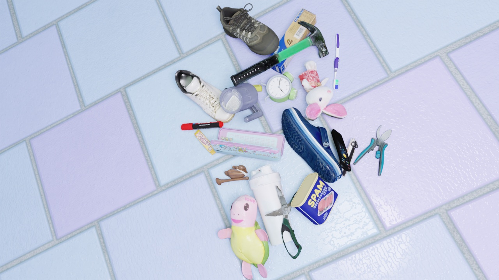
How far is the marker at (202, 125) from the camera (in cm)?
114.6
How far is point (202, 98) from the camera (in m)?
1.093
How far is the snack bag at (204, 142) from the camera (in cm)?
114.4
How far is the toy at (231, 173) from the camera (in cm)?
109.1
